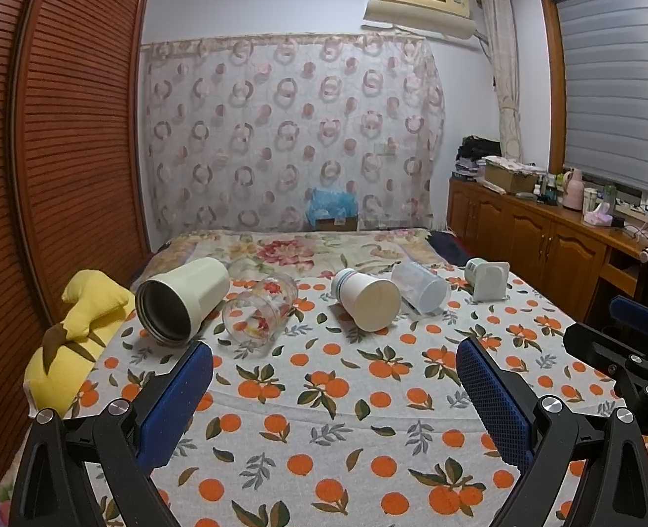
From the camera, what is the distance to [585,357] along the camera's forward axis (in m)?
0.111

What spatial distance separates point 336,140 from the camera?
6.939ft

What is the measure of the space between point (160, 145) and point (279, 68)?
1.053m

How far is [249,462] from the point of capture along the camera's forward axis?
0.207m

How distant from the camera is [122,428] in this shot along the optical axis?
0.057 m

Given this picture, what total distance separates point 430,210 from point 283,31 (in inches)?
72.08

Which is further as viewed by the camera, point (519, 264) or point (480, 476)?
point (519, 264)

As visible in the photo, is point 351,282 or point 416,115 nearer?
point 351,282

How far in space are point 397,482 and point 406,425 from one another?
6.2 centimetres

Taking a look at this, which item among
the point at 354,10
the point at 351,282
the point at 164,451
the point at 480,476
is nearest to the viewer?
the point at 164,451

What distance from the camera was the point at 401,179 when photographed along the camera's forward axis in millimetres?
2220

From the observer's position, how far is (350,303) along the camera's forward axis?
1.213 feet

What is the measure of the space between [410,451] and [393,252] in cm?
121.4

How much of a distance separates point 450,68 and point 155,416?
2687mm

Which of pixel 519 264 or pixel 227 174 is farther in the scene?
pixel 227 174

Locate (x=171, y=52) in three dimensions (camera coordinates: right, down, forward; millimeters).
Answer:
(-1172, -1580, 1666)

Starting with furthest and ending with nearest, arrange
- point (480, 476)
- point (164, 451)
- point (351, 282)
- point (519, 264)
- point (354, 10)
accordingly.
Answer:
1. point (354, 10)
2. point (519, 264)
3. point (351, 282)
4. point (480, 476)
5. point (164, 451)

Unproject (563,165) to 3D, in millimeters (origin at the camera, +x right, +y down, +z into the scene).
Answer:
(1633, -667, 1512)

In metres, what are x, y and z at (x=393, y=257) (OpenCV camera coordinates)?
(0.310, -0.025, 1.327)

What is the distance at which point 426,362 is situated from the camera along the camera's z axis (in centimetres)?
32.1

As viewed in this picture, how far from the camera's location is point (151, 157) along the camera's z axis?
1.955 meters

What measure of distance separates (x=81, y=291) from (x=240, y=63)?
1988 millimetres

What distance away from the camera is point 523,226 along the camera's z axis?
1.470 metres
